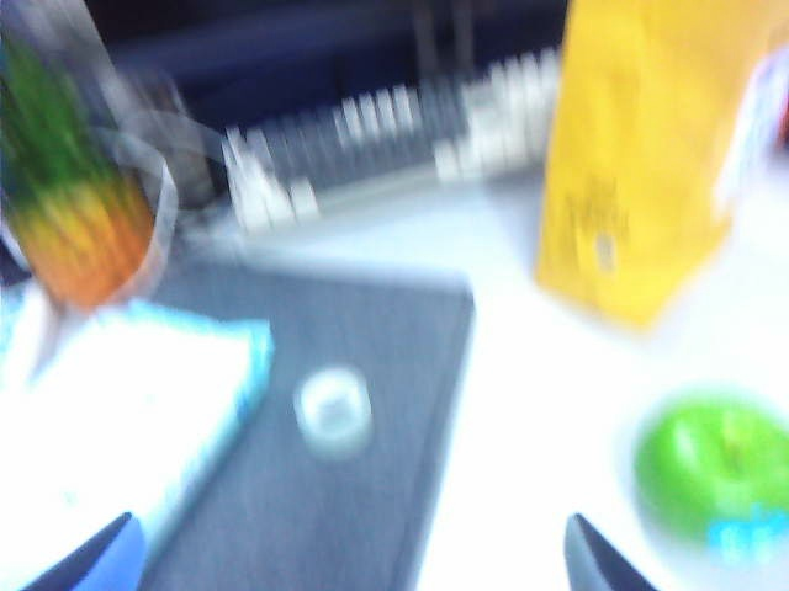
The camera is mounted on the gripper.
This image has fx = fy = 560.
| the green apple horizontal offset from tool tip | Right 14.8 cm. |
| fingertip plane to the green apple | 12.5 cm. |
